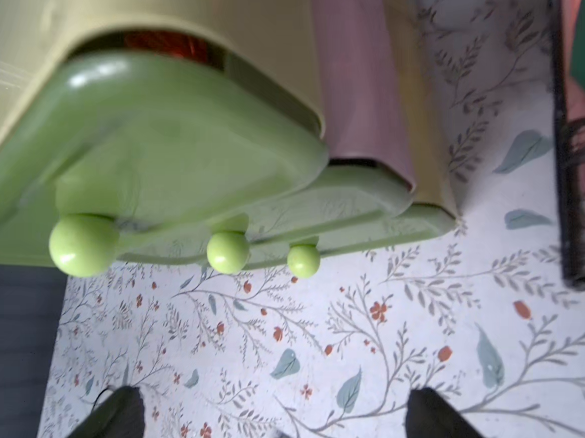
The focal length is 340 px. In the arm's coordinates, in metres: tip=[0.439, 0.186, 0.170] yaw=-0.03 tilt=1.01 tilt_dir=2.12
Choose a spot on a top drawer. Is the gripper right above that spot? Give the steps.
Top drawer: at (149, 151)
Where the gripper would land: (448, 367)
Offset right in the image ≈ -0.003 m
Offset up in the image ≈ 0.057 m
Image right, in the arm's axes = (cos(yaw), sin(yaw)) = (cos(-0.03), sin(-0.03)) = (1.000, -0.030)
Image up, in the arm's axes = (-sin(yaw), cos(yaw)) = (0.030, 1.000)
Move = offset right · image right + offset up · image up = -0.003 · (1.000, -0.030) + 0.057 · (0.030, 1.000) = (-0.001, 0.057) m
New position = tip + move = (0.439, 0.186) + (-0.001, 0.057) = (0.438, 0.243) m
Distance to move = √((-0.001)² + 0.057²) = 0.057 m
Lined up (within 0.02 m)? 0.057 ≥ 0.02, so no
